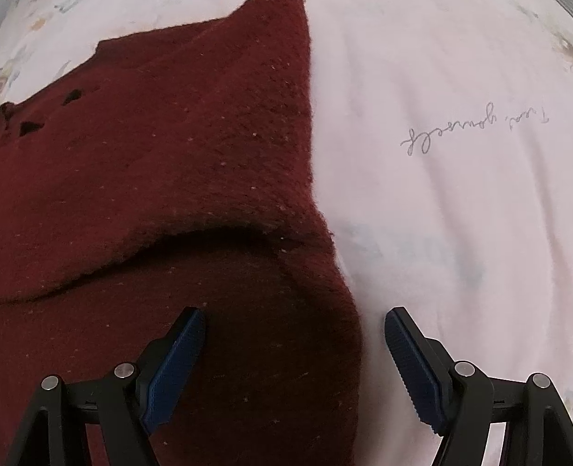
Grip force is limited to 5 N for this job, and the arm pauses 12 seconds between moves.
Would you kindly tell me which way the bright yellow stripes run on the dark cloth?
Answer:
The dark cloth actually has no bright yellow stripes; it looks plain reddish-brown.
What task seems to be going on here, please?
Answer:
The gripper seems to be folding or handling a piece of dark fabric.
Which is farther from the spot the photo was taken from, the sweater at pixel (140, 176) or the surface at (171, 433)?
Answer:
The sweater at pixel (140, 176).
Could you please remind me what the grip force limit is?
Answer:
5 N
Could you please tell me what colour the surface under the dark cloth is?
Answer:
The surface under the dark cloth is white.
